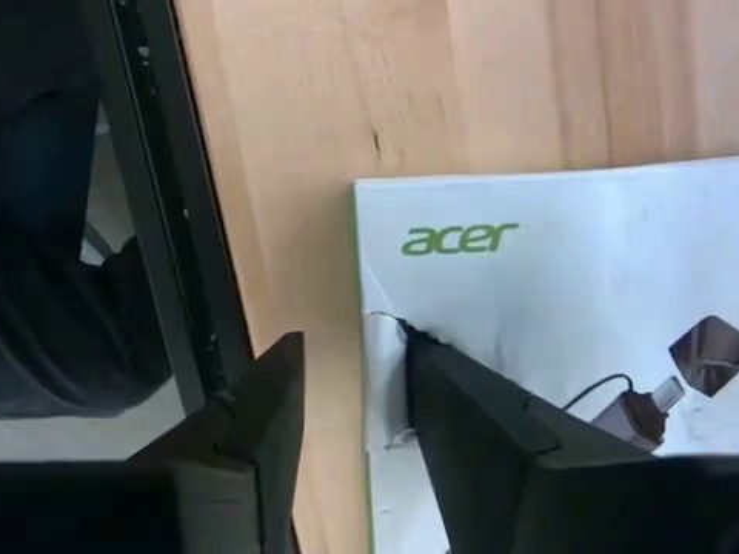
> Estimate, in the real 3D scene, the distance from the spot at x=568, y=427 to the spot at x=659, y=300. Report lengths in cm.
4.3
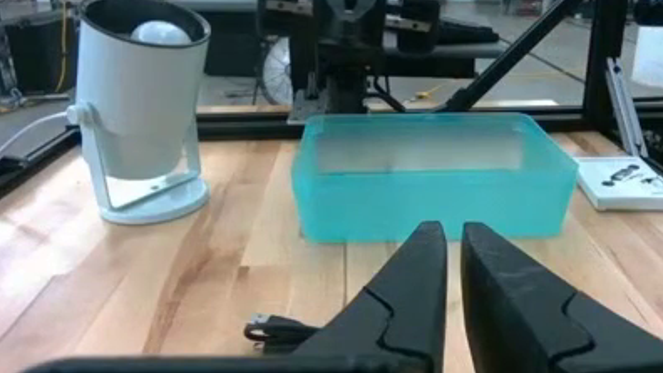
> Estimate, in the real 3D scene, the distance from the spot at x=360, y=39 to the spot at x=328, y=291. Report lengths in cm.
26.5
